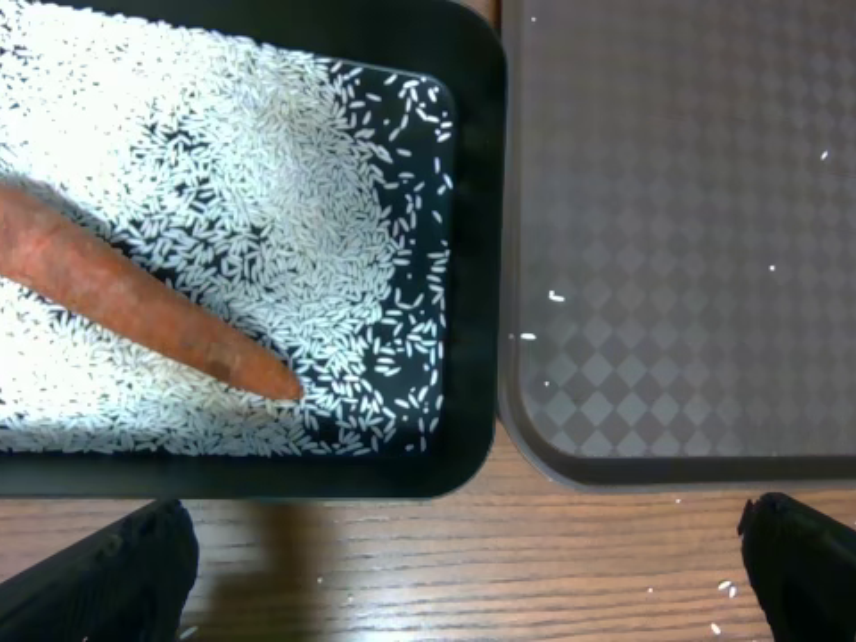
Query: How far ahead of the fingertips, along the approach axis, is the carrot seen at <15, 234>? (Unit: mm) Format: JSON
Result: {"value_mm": 104}
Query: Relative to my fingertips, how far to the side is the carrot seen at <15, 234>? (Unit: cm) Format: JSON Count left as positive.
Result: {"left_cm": 14.2}
